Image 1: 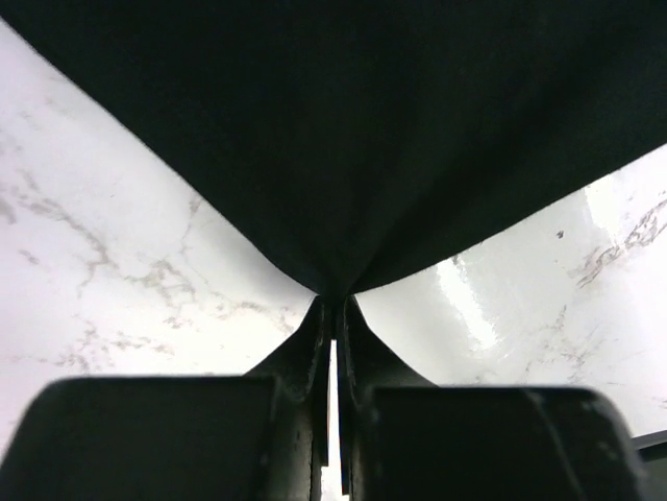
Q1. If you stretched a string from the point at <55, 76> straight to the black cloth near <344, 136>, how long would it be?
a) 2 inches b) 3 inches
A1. b) 3 inches

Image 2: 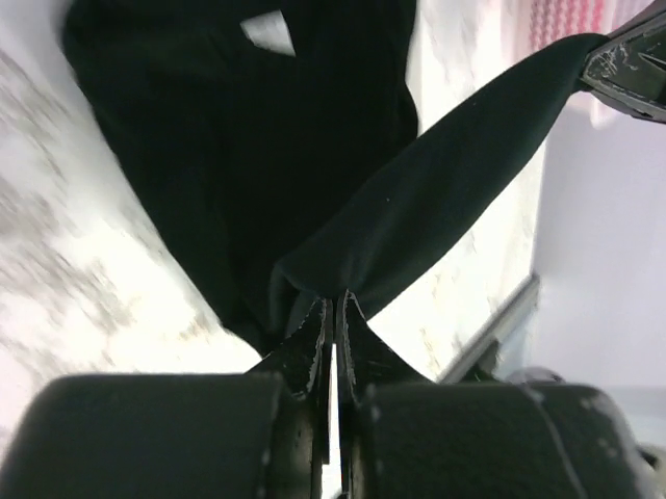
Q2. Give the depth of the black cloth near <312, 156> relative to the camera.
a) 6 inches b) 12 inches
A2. b) 12 inches

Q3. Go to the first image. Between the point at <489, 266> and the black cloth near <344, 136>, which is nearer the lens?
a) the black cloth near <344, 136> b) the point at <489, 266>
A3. a) the black cloth near <344, 136>

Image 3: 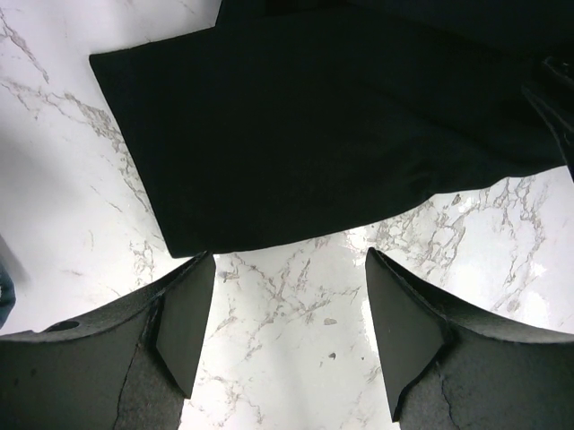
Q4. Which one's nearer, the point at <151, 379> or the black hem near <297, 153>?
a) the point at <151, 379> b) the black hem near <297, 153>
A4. a) the point at <151, 379>

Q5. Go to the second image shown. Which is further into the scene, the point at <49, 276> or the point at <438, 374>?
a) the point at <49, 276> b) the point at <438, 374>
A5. b) the point at <438, 374>

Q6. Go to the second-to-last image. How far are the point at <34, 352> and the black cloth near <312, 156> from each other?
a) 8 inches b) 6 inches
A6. a) 8 inches

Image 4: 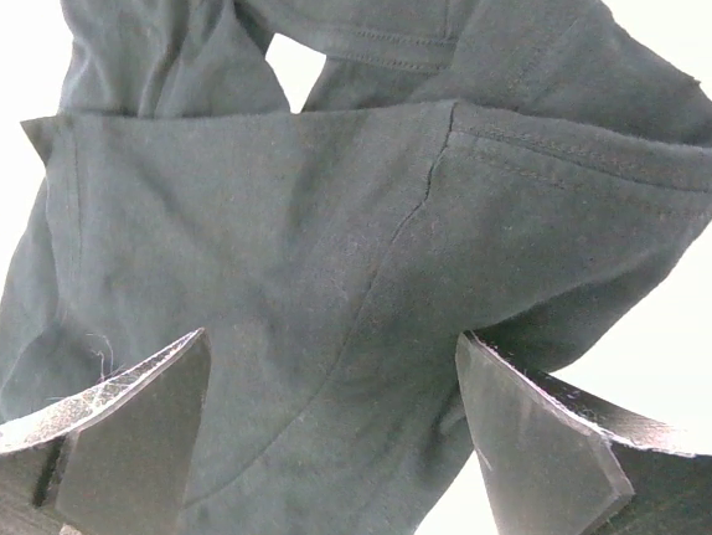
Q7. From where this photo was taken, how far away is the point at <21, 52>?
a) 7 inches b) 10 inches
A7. b) 10 inches

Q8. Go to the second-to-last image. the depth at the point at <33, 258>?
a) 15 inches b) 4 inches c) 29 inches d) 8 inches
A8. d) 8 inches

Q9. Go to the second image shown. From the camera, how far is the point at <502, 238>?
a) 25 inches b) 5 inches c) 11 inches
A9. a) 25 inches

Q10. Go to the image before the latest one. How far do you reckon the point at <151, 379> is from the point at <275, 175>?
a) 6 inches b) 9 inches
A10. a) 6 inches

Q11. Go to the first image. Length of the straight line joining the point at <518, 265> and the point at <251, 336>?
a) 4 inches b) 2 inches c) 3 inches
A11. a) 4 inches

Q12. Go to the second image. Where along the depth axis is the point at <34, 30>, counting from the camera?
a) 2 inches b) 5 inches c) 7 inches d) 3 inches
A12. c) 7 inches

